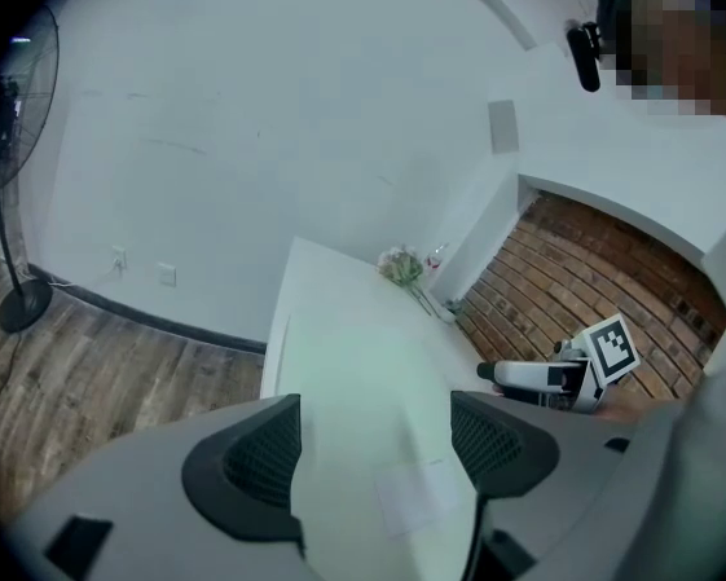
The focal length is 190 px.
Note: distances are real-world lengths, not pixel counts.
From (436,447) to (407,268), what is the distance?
578 mm

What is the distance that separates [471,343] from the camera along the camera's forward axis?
78.4 centimetres

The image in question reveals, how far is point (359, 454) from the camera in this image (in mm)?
139

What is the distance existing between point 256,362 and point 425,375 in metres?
1.037

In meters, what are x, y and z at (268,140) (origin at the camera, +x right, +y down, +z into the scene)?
(-0.327, -0.509, 0.551)

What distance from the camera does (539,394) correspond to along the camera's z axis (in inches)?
5.93

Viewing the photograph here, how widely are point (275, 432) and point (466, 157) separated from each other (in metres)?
1.021

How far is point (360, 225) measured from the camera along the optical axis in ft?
2.566

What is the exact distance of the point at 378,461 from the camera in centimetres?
13.9

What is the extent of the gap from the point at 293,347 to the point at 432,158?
847mm

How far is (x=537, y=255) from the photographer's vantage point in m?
0.618

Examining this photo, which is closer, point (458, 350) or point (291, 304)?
point (291, 304)

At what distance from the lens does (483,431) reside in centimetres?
5.5

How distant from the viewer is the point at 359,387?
0.207 m

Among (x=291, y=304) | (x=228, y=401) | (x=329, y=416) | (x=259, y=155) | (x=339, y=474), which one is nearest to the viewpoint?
(x=339, y=474)

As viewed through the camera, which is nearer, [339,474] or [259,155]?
[339,474]

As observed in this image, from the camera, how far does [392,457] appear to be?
0.147m

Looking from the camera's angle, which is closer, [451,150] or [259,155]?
[259,155]

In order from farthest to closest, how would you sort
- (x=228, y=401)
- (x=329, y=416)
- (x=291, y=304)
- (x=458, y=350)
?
(x=228, y=401)
(x=458, y=350)
(x=291, y=304)
(x=329, y=416)

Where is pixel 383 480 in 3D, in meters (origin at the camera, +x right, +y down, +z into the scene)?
(0.014, 0.163, 0.125)

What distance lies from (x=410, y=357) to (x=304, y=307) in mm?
218

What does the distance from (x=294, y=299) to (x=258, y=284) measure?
552 millimetres

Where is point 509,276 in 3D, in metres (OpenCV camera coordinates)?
(0.628, -0.070, 0.714)
